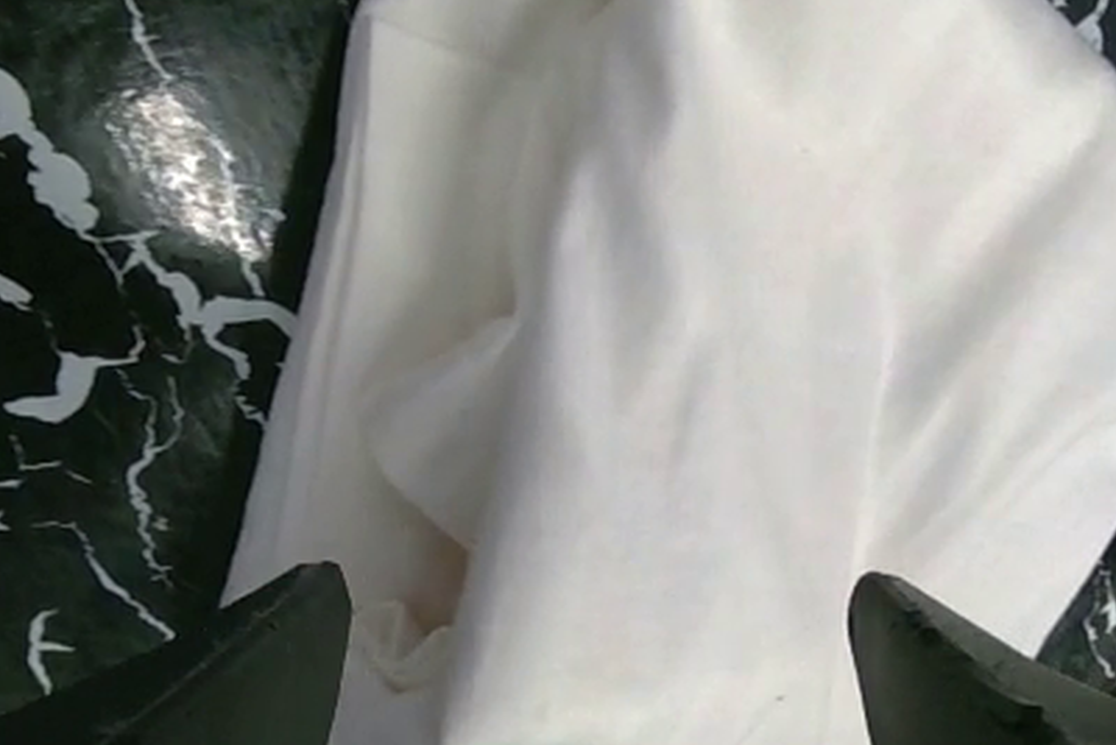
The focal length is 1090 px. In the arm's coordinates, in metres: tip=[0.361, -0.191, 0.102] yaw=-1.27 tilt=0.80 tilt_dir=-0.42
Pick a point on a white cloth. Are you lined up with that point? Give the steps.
White cloth: at (760, 269)
Going straight down, the gripper lands at: (420, 489)
Error right in the image ≈ 0.061 m
Error up in the image ≈ 0.037 m
Image right, in the arm's axes = (cos(yaw), sin(yaw)) = (cos(-1.27), sin(-1.27)) = (0.296, -0.955)
Image up, in the arm's axes = (-sin(yaw), cos(yaw)) = (0.955, 0.296)
Move = error right * image right + error up * image up = 0.061 * (0.296, -0.955) + 0.037 * (0.955, 0.296) = (0.053, -0.047) m
Goal = tip + move = (0.361, -0.191) + (0.053, -0.047) = (0.414, -0.238) m
Distance to move = sqrt(0.053^2 + (-0.047)^2) = 0.071 m
Lined up (within 0.02 m)? 0.071 >= 0.02, so no
